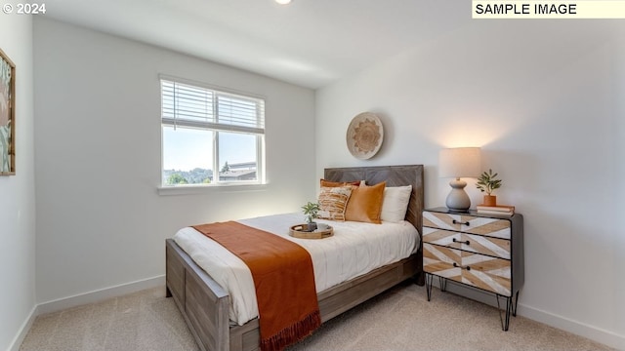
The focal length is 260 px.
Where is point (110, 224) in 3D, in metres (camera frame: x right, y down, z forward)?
(-2.00, 0.49, 2.62)

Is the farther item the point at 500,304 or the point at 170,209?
the point at 170,209

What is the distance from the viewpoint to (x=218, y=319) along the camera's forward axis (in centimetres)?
140

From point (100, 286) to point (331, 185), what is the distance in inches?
103

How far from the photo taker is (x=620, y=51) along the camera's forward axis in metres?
1.79

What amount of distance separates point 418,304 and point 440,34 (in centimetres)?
265

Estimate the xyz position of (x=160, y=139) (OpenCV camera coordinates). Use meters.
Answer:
(-1.68, -0.39, 2.92)

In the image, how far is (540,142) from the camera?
212 cm

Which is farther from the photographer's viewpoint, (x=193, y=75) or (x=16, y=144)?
(x=193, y=75)

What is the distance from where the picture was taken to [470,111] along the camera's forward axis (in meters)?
2.54

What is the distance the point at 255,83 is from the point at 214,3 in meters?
1.52

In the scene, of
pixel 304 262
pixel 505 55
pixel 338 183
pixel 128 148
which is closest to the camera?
pixel 304 262

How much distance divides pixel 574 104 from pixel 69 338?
408cm

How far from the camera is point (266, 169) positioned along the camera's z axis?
3803 millimetres

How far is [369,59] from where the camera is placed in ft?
10.7

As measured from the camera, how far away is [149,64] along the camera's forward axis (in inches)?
112

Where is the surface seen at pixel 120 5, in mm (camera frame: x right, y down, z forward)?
(-1585, -1407, 2186)

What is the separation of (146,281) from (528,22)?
4.28m

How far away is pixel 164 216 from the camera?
9.66 feet

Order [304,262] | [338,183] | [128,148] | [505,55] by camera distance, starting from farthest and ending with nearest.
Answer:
[338,183] > [128,148] > [505,55] > [304,262]

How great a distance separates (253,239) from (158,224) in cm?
148

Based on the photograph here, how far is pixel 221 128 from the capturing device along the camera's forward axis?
3406mm

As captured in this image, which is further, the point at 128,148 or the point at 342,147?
the point at 342,147
